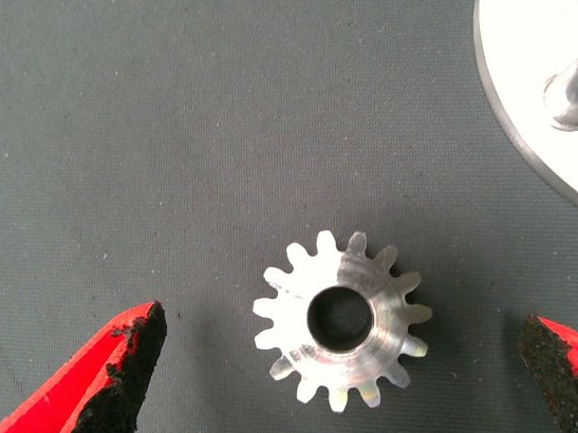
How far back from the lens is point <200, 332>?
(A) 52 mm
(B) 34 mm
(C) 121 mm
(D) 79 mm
C
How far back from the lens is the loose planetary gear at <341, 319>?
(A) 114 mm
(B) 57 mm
A
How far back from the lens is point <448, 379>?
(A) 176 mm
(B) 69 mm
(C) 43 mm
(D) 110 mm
D
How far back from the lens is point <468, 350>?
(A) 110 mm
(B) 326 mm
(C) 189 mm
A
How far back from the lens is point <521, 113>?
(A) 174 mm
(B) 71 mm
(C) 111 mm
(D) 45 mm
C
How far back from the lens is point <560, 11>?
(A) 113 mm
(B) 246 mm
A
